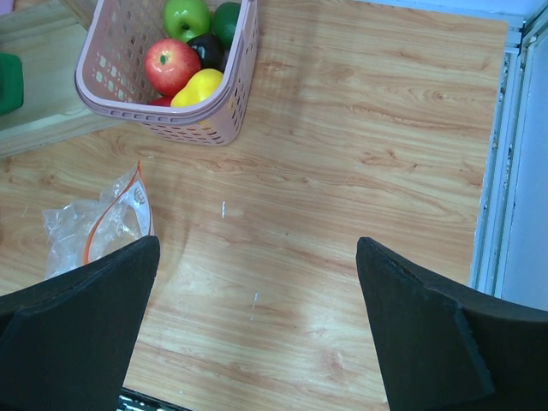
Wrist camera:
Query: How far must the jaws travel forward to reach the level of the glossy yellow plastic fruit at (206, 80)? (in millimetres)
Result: 324 mm
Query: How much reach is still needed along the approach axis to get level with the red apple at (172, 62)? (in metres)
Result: 0.364 m
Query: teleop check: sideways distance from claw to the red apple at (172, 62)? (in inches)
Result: 5.2 in to the left
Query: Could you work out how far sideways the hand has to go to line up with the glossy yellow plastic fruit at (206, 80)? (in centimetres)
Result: 7.9 cm to the left
